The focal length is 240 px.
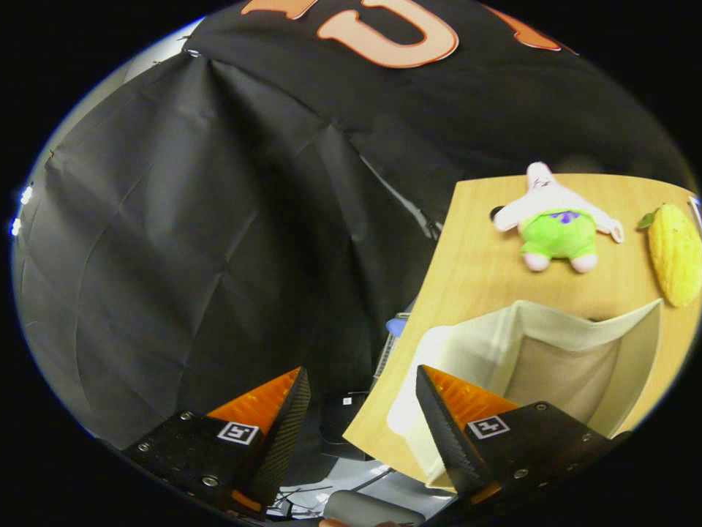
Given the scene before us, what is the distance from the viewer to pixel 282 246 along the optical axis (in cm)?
70.1

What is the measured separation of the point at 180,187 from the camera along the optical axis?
20.07 inches

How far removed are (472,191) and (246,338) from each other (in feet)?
2.521

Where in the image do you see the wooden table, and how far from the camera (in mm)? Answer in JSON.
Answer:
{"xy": [470, 249], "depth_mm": 464}

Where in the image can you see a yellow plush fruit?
(676, 254)

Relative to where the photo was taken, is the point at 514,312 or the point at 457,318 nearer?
the point at 514,312

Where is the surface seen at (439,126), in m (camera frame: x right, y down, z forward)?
(0.256, -0.470, 0.570)

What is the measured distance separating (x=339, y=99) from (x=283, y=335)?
0.886 metres

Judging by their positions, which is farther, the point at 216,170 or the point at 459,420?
the point at 216,170

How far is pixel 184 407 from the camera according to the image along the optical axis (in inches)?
18.14

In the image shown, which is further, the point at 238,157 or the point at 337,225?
the point at 337,225

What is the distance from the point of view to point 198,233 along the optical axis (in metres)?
0.553

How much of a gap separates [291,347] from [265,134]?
799mm

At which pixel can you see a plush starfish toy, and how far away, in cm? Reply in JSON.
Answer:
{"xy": [556, 224], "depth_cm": 25.6}

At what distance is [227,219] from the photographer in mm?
599

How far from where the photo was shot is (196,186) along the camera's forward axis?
536 mm

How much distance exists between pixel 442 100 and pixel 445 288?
56.6 centimetres

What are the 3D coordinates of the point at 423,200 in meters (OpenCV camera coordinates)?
(0.292, -0.300, 0.922)

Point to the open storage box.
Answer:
(572, 350)

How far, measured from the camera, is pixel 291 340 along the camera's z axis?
708 millimetres

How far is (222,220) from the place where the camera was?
59.1cm
